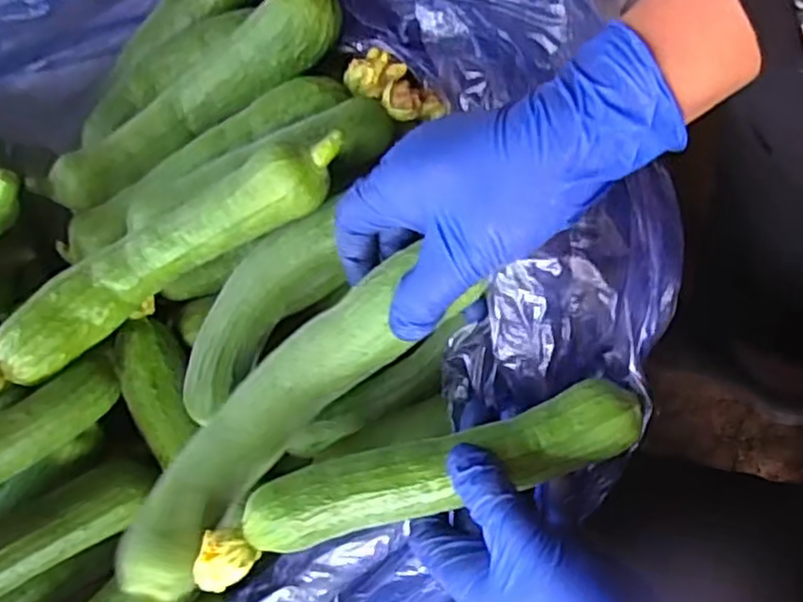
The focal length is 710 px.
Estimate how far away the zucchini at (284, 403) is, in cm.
35.2
